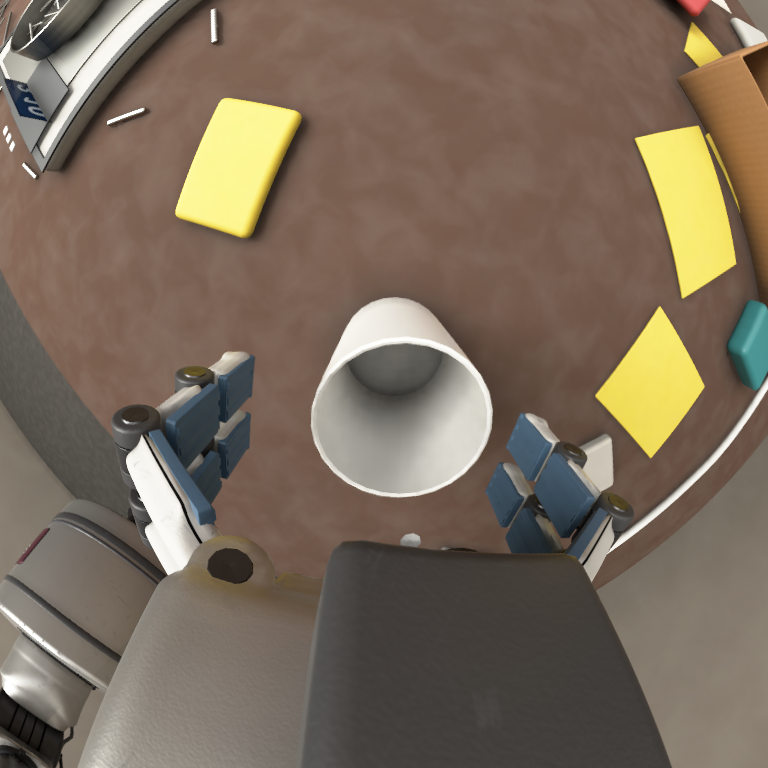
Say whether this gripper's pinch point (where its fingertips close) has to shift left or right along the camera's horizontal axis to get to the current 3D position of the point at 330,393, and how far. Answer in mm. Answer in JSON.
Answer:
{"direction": "left", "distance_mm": 36}

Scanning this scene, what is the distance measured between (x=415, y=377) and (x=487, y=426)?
0.151 metres

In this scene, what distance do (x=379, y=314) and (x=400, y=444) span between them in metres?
0.097

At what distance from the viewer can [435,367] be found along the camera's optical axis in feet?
1.050

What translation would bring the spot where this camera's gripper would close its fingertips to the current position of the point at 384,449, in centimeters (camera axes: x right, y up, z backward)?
(0.1, -2.6, -9.2)

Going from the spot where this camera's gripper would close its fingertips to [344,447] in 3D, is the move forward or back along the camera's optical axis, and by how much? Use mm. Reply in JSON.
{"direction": "forward", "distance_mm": 66}

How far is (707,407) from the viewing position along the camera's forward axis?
1.139ft

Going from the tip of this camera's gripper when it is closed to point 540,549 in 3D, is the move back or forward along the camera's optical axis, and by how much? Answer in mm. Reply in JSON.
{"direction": "back", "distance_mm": 45}

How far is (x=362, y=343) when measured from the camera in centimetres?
16.6

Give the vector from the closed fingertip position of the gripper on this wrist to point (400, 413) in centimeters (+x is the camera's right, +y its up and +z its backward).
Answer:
(1.6, -0.5, -14.7)

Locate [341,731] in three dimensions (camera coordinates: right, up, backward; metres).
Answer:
(-0.003, -0.023, -0.013)

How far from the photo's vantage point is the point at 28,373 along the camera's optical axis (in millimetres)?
1101

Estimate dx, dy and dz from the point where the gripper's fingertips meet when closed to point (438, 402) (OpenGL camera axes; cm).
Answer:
(4.7, 0.6, -13.0)

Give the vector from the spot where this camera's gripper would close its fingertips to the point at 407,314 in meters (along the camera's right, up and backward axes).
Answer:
(0.017, 0.068, -0.071)

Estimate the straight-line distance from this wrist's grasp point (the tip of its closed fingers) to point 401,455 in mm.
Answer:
92

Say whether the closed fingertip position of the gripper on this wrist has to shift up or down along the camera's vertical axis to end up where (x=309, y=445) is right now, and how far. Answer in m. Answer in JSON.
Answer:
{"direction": "down", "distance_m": 0.046}

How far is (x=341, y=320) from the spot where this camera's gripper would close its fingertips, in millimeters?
182

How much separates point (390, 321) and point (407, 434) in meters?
0.101

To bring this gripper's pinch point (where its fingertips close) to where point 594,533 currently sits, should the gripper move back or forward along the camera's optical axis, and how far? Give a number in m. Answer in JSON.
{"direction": "back", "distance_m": 0.076}

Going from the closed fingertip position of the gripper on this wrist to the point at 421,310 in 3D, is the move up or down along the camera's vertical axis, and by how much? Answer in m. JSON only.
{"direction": "up", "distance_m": 0.079}
